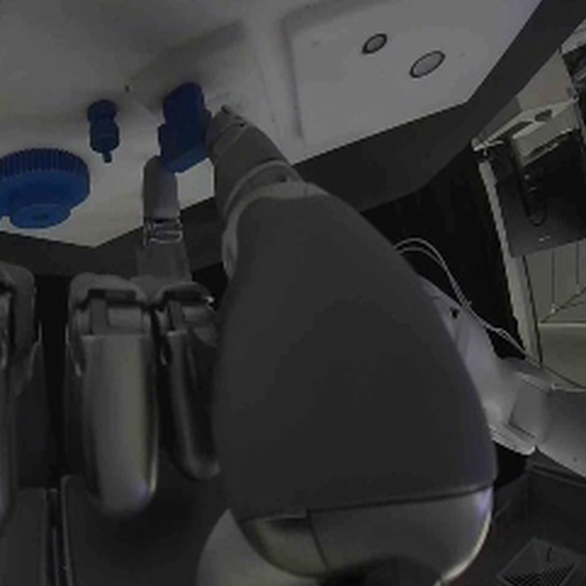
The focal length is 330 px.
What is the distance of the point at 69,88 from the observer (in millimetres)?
99

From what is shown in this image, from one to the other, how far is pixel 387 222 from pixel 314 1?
48.60 inches

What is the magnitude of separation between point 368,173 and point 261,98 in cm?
27.2

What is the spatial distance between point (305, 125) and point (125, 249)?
263 mm

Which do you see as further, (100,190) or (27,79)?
(100,190)

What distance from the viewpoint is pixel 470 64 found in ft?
0.60

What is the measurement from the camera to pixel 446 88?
212mm

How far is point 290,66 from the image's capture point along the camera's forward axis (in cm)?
14.2

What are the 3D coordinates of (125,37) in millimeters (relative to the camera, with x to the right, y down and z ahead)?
(-58, -73, 90)

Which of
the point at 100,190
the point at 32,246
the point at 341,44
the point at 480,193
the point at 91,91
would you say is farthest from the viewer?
the point at 480,193

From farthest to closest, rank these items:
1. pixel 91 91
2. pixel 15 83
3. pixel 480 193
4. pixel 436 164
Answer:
pixel 480 193
pixel 436 164
pixel 91 91
pixel 15 83

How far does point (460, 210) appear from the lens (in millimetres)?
1396

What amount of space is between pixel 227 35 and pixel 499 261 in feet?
5.12

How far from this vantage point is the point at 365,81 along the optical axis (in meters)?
0.17

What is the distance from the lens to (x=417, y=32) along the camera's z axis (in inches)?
5.30

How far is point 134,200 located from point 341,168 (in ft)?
0.70

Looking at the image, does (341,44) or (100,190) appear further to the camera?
(100,190)

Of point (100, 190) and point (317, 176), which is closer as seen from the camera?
point (100, 190)

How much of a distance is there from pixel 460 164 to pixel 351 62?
1521 mm

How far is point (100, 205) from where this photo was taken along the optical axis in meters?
0.21

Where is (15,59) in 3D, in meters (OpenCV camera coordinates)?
(-0.093, -0.064, 0.072)

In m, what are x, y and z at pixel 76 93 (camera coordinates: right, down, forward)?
(-0.087, -0.065, 0.103)

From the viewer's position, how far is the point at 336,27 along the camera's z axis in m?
0.12
